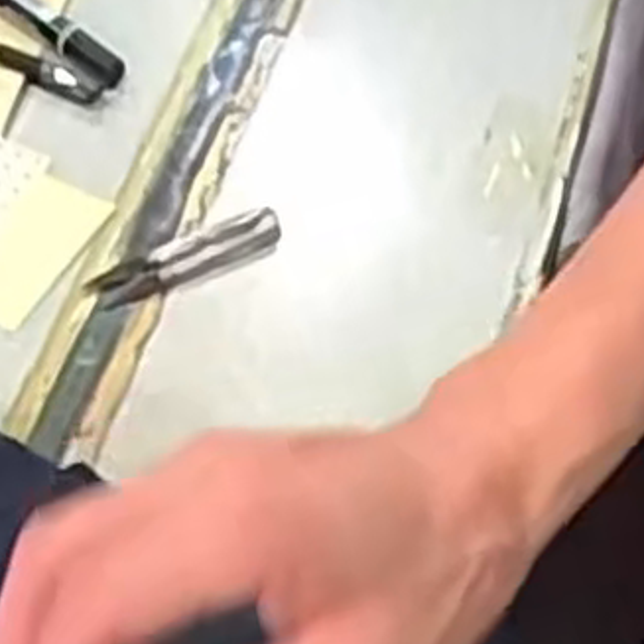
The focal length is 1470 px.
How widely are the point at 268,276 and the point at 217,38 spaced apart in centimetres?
17.2

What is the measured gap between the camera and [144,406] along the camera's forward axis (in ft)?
2.150

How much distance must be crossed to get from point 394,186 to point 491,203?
4.8 centimetres

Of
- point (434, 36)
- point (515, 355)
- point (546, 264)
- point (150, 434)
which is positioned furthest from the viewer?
point (434, 36)

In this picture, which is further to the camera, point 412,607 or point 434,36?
point 434,36

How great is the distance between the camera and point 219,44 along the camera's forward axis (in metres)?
0.810

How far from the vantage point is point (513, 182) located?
75.5 centimetres

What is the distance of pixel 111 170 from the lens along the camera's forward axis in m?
0.750

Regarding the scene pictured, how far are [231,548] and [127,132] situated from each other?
0.462 metres

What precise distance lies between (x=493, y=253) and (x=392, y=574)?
0.400 meters

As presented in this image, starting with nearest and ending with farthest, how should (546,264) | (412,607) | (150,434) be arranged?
(412,607)
(150,434)
(546,264)

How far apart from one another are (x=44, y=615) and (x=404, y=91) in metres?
0.502

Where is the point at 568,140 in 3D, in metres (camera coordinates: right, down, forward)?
(0.125, -0.092, 0.775)

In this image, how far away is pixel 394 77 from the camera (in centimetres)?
79.6

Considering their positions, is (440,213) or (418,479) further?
(440,213)

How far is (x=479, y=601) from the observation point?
35.2 centimetres

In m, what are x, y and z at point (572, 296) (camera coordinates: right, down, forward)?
(0.066, -0.006, 0.395)

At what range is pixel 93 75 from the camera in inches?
30.58

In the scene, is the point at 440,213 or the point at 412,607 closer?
the point at 412,607

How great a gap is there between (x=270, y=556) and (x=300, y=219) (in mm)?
403

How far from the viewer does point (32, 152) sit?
746 millimetres

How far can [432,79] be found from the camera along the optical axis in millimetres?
796

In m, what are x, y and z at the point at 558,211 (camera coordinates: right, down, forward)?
(0.117, -0.054, 0.747)
